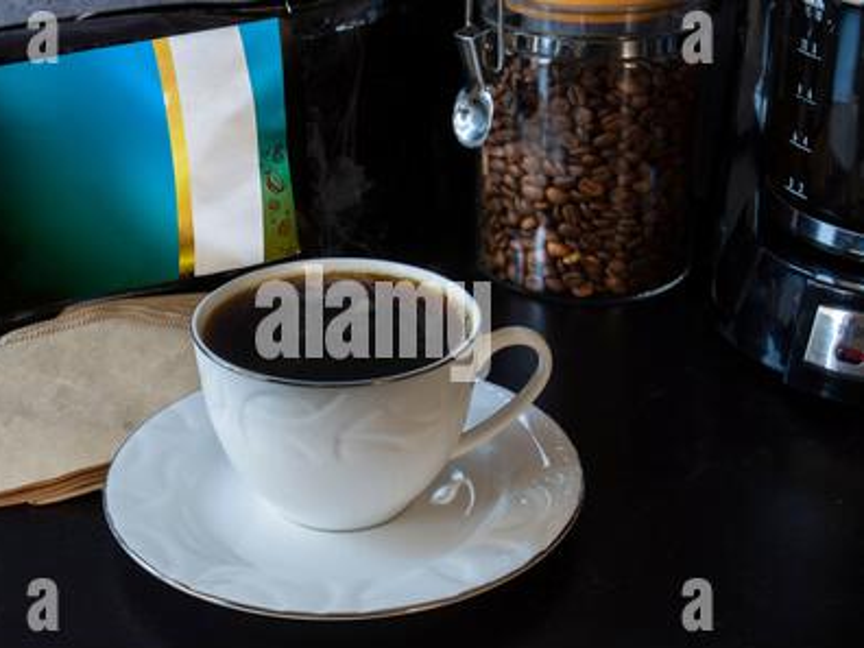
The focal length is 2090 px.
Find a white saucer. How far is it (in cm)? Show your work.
Pixel: (341, 566)
Opposite edges: (110, 522), (577, 513)
Size in the image = sqrt((577 - 110)**2 + (522 - 513)**2) = 467 px
True size ~ 14.8 cm
Depth = focal length * true size / size in the image = 2090 * 14.8 / 467 = 66.2 cm
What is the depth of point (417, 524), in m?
0.674
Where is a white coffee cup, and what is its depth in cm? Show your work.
Pixel: (354, 417)
Opposite edges: (219, 435), (546, 382)
Size in the image = sqrt((546 - 219)**2 + (435 - 382)**2) = 331 px
True size ~ 10.2 cm
Depth = focal length * true size / size in the image = 2090 * 10.2 / 331 = 64.4 cm
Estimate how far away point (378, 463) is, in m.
0.648
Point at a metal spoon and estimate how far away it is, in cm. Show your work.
Pixel: (474, 94)
Opposite edges: (472, 25), (474, 147)
Size in the image = sqrt((474 - 472)**2 + (147 - 25)**2) = 122 px
True size ~ 4.7 cm
Depth = focal length * true size / size in the image = 2090 * 4.7 / 122 = 80.5 cm
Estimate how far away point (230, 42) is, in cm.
79.9
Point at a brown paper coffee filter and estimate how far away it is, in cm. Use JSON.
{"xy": [57, 404], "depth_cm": 74.8}
